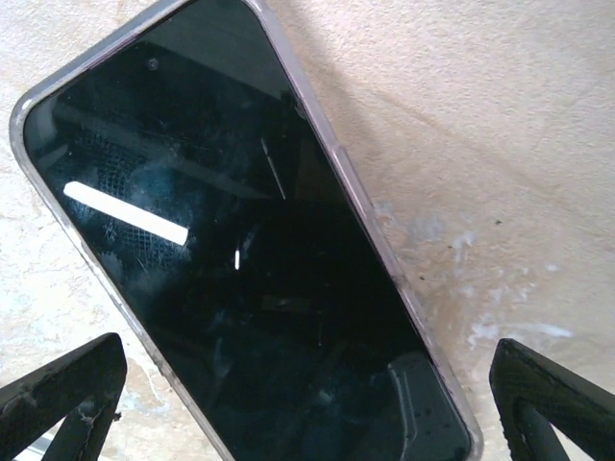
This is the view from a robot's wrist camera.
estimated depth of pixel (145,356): 5 inches
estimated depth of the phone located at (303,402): 4 inches
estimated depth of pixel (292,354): 4 inches
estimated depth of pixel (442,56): 4 inches
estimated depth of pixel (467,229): 4 inches
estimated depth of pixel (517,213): 4 inches
